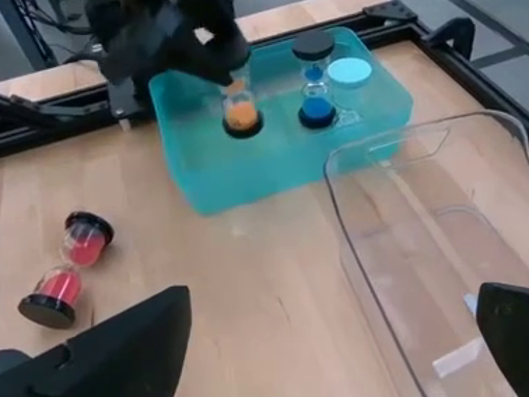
Straight-line range from the fingertips to the small sand timer @ (314, 44): 43.2 cm.
